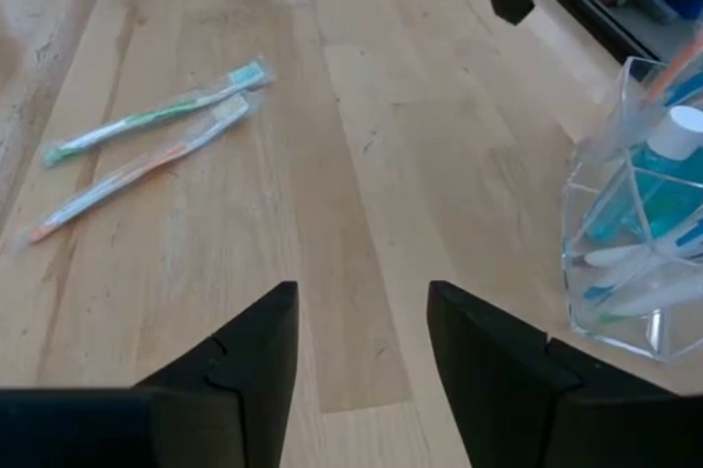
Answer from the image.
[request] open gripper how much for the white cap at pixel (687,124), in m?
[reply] Roughly 0.029 meters.
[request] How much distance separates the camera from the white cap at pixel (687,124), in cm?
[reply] Roughly 22.8 centimeters.
